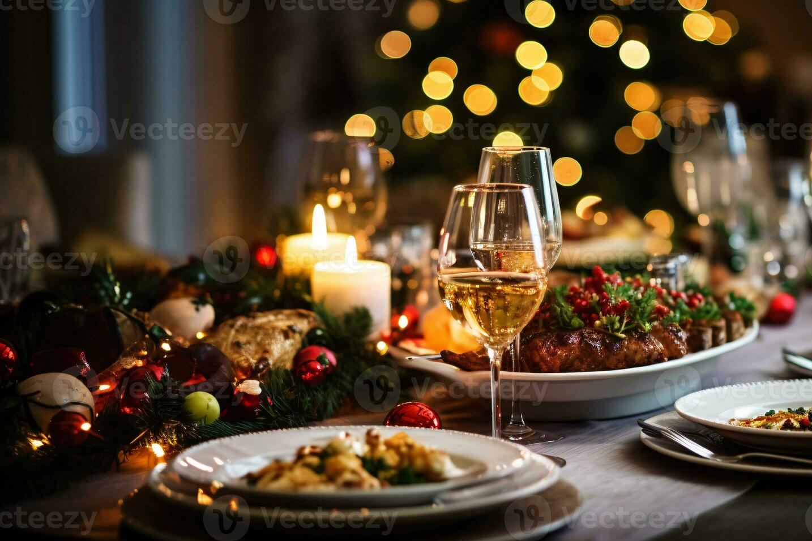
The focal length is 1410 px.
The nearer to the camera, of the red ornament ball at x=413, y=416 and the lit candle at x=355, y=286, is the red ornament ball.
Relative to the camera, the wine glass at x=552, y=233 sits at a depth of 114 centimeters.
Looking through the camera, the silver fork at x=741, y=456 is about 98 centimeters away.
